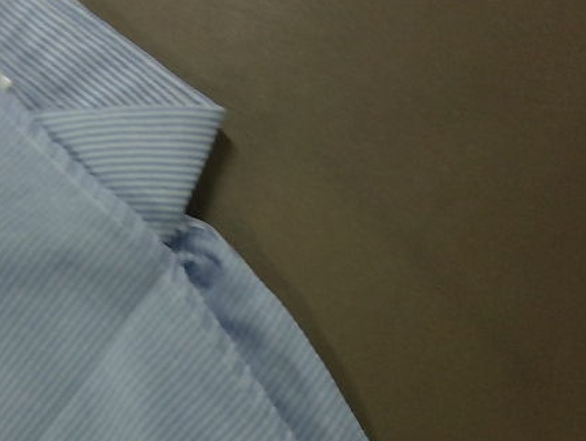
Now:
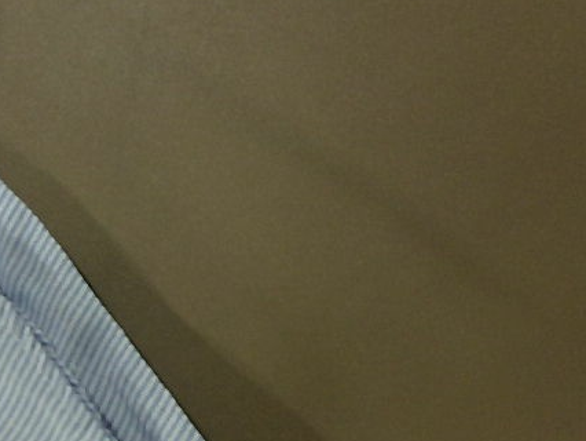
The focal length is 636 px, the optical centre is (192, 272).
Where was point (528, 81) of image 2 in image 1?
out of view
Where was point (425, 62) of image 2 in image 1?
out of view
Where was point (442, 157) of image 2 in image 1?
out of view
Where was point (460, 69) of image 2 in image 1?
out of view
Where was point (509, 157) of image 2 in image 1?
out of view
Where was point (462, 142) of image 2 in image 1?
out of view
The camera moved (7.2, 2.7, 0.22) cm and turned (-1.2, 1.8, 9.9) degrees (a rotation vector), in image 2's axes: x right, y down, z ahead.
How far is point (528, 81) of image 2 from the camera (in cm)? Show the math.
Match in image 1: out of view, so can't triangulate
Depth: about 17.0 cm
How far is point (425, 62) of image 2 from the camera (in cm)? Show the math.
Match in image 1: out of view, so can't triangulate
Depth: about 17.6 cm
